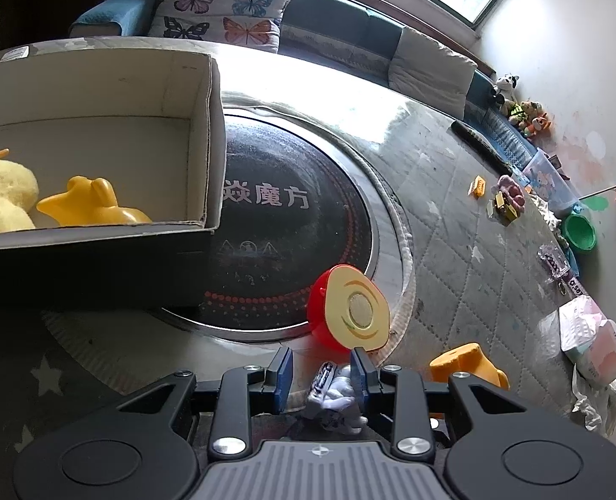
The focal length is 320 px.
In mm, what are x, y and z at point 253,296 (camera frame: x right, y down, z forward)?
(-34, 28, 192)

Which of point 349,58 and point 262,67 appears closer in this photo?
point 262,67

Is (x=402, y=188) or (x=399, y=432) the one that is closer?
(x=399, y=432)

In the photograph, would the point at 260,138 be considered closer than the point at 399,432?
No

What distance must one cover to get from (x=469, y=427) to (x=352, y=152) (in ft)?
1.011

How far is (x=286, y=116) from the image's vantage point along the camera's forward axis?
1.088 feet

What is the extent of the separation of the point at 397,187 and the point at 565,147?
2.093 meters

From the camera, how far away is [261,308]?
18.9 cm

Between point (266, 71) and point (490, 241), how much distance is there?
0.370 m

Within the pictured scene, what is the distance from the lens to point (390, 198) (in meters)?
0.306

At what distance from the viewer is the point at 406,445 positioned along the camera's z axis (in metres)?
0.057

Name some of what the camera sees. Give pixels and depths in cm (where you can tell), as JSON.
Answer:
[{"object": "plastic tub", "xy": [550, 181], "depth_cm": 144.1}, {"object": "butterfly cushion", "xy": [221, 10]}, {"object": "orange toy", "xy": [468, 364]}, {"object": "green bowl", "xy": [580, 232], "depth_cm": 135.6}, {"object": "yellow toy", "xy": [90, 203], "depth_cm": 13.3}, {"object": "cardboard box", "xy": [208, 149], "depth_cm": 14.5}]

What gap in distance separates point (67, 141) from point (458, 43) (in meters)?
3.000

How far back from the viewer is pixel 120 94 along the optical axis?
21.0cm

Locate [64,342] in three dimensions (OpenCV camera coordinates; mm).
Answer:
(-129, 44, 125)

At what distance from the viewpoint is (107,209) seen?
135 millimetres

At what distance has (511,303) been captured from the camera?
293 millimetres

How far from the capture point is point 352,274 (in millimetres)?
188
